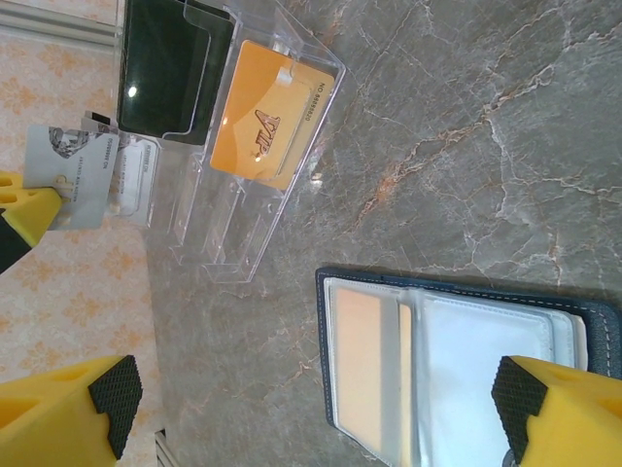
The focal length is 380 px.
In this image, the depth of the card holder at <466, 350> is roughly 15.8 cm.
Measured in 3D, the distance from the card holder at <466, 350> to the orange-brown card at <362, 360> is 6.8 cm.
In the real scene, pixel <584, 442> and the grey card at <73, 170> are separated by 30.6 cm, point to point.
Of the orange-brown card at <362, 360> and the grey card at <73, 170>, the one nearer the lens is the orange-brown card.
